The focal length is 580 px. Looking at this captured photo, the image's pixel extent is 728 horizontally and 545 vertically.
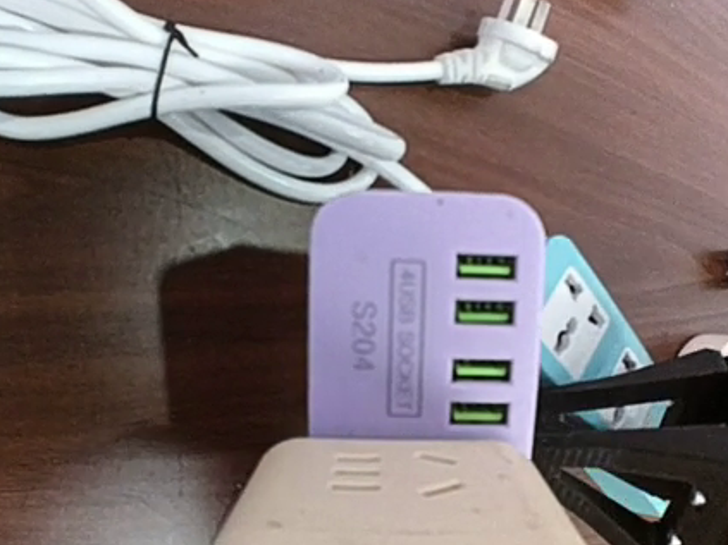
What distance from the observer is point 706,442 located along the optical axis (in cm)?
15.1

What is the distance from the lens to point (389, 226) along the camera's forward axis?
0.121 m

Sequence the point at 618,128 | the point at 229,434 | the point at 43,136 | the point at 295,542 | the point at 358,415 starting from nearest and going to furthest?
the point at 295,542, the point at 358,415, the point at 43,136, the point at 229,434, the point at 618,128

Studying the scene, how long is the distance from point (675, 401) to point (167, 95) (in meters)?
0.205

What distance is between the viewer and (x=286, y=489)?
8.7 cm

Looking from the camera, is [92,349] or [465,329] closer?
[465,329]

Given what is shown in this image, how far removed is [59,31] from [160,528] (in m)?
0.162

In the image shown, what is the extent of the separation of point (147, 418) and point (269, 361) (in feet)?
0.148

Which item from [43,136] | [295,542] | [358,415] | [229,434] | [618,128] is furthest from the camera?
[618,128]

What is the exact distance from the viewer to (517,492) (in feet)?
0.282

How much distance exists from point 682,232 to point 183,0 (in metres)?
0.294

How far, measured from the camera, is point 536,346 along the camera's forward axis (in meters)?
0.120

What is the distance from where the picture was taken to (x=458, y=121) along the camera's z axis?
23.8cm

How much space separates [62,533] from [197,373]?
6.9 cm

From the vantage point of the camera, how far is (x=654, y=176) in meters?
0.303

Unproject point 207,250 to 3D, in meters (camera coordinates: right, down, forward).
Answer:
(-0.051, -0.008, 0.185)

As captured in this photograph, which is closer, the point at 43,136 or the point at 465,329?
the point at 465,329

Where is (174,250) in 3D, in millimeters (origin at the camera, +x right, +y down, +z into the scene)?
(-61, -8, 180)

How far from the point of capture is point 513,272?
120 millimetres

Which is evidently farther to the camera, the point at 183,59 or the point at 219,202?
the point at 219,202

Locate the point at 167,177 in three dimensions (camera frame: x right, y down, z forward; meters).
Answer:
(-0.064, -0.031, 0.181)

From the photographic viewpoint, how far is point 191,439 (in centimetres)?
17.7

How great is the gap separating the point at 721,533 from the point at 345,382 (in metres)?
0.132
